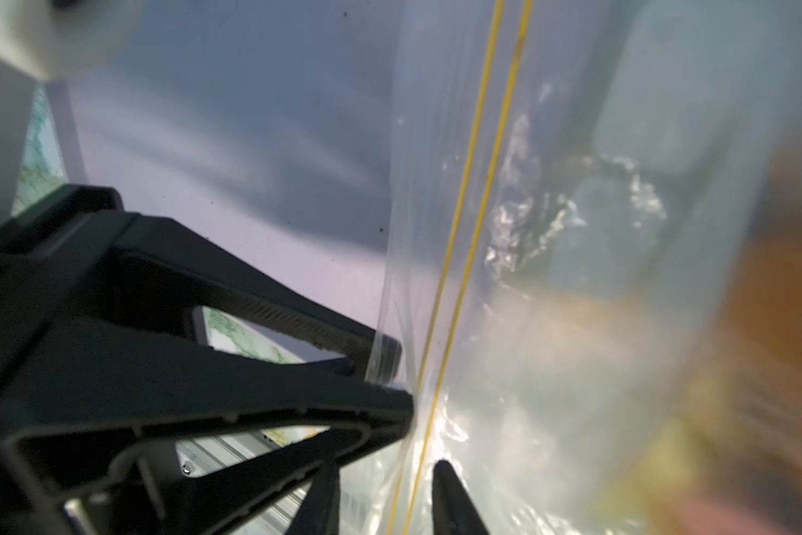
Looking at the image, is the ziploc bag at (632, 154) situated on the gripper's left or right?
right

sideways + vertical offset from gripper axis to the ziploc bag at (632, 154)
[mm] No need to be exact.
It's 72 millimetres right and 71 millimetres up.

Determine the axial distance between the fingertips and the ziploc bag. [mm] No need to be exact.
Around 43 millimetres to go.

